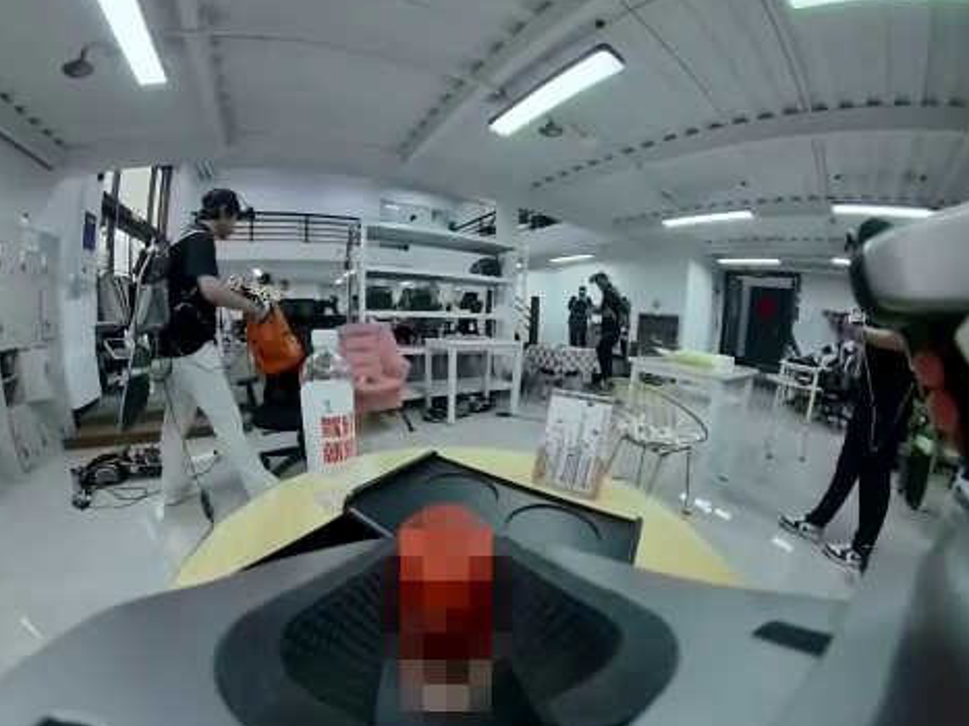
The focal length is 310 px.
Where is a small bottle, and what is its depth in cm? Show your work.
Location: (328, 380)
Endpoints: (325, 330), (330, 473)
Size in pixels = √((330 − 325)² + (473 − 330)²) = 143 px
Real size ≈ 17.5 cm
Depth = focal length × real size / size in pixels = 310 × 17.5 / 143 = 37.9 cm
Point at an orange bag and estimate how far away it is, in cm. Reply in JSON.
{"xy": [272, 343], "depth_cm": 161.4}
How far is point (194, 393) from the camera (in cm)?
121.4
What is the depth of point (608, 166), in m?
2.88
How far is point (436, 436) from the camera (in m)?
2.58
